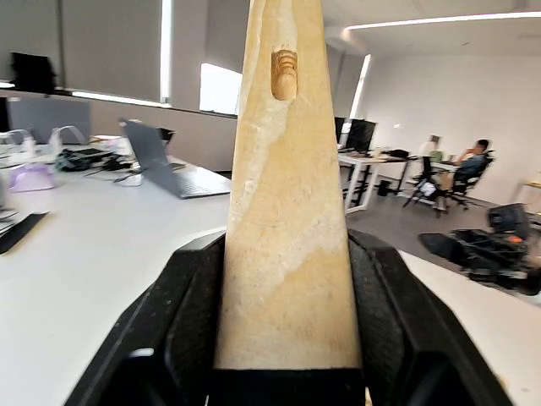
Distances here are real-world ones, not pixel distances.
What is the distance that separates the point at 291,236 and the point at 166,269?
3.6cm

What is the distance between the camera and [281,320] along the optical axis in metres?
0.070

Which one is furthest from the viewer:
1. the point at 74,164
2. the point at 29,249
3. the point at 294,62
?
the point at 74,164

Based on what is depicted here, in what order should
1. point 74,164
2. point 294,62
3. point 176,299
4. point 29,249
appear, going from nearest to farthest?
point 176,299 < point 294,62 < point 29,249 < point 74,164

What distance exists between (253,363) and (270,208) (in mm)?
44

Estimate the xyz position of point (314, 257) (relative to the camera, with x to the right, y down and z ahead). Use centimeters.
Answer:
(1.1, 1.1, 7.6)

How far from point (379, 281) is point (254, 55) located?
96 mm

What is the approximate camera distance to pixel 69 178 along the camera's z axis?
35.13 inches

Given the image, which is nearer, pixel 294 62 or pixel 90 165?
pixel 294 62

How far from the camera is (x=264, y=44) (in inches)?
4.08

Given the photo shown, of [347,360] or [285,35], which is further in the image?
[285,35]

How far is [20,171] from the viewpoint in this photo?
737 mm

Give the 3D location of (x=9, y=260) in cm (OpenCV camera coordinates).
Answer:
(-48.4, 7.6, 45.7)

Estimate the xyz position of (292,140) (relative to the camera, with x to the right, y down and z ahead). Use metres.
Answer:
(0.006, -0.028, 0.090)

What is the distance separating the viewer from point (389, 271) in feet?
0.202

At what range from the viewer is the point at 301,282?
73 mm

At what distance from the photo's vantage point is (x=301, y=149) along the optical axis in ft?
0.292

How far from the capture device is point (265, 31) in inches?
4.17

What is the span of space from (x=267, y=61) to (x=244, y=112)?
2.5 centimetres

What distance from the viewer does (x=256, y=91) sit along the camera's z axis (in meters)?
0.096
